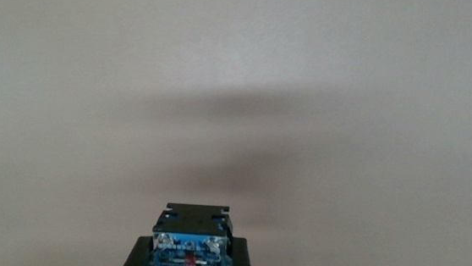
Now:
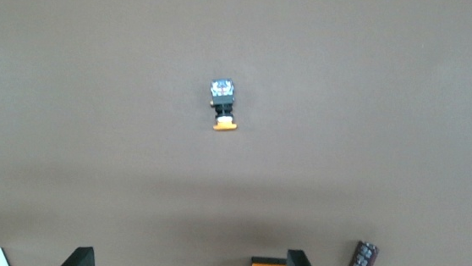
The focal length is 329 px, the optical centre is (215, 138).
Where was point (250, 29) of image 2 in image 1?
[349, 49]
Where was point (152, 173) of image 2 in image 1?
hidden
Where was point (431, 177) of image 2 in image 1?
out of view
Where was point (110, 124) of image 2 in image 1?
[149, 201]
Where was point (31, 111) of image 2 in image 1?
[37, 189]
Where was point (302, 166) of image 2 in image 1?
[428, 242]
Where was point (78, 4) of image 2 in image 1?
[79, 30]
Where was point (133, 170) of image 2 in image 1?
hidden
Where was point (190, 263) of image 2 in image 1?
out of view
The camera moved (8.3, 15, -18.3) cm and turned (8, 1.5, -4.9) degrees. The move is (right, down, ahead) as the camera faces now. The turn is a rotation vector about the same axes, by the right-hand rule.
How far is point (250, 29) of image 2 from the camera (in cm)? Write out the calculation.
In image 1: (349, 49)
Lens distortion: small
With the camera's turn undone = (349, 49) rotated by (-8, -1.5, 4.9) degrees = (341, 108)
Disparity in x = 341 - 250 = 91 px
Pixels from centre = 341 - 215 = 126 px
Depth = (focal length · move right - pixels from centre · move ahead) / disparity = (329 · 8.3 - 126 · (-18.3)) / 91 = (2730.7 - (-2305.8)) / 91 = 5036.5 / 91 = 55.3 cm
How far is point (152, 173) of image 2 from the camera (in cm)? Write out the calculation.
In image 1: hidden, so can't triangulate
Depth by eye ≈ 56.9 cm
